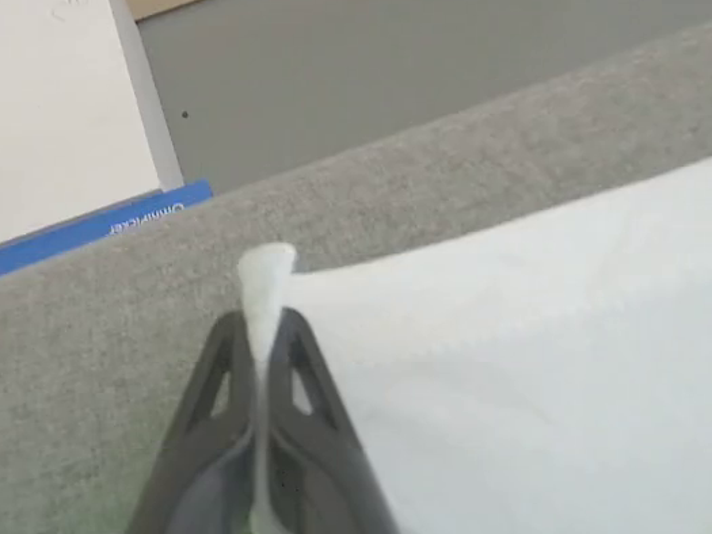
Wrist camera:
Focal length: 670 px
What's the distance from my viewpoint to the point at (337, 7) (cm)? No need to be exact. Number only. 62
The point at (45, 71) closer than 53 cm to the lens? Yes.
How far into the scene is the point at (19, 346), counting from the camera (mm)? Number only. 117
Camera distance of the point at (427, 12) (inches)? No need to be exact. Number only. 24
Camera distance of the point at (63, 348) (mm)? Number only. 117
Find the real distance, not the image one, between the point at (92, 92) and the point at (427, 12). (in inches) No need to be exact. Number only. 13
